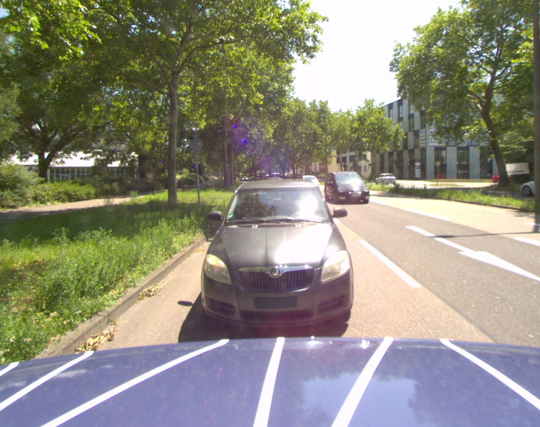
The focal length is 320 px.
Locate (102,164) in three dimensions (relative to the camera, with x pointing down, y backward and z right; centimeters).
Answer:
(-597, -3808, -1970)

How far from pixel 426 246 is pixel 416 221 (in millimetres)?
3637

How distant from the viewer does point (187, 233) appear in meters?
7.88

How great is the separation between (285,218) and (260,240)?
123 centimetres

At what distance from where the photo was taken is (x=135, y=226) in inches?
390

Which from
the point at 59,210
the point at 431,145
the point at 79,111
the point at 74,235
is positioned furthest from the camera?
the point at 431,145

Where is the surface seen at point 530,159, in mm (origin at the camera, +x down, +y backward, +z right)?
(-5978, -33539, 28712)

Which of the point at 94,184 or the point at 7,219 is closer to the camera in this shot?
the point at 7,219

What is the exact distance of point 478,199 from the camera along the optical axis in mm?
14742

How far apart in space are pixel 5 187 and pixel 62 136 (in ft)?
43.1

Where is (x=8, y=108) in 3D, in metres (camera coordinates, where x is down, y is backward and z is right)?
(-4.92, -14.94, -12.16)

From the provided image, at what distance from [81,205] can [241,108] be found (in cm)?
1900

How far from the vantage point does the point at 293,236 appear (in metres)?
3.78

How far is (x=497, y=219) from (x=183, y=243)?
10010 mm

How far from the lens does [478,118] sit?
2935 cm

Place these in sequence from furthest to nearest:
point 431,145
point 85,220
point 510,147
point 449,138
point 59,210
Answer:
point 431,145, point 510,147, point 449,138, point 59,210, point 85,220

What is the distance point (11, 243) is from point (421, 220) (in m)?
11.6

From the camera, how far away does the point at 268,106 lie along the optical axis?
105 ft

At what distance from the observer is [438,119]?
29.7 metres

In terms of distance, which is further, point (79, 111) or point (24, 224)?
point (79, 111)

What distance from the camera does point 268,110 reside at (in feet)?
99.0

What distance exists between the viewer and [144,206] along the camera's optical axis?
1573 centimetres

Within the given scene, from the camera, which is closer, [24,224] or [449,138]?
[24,224]
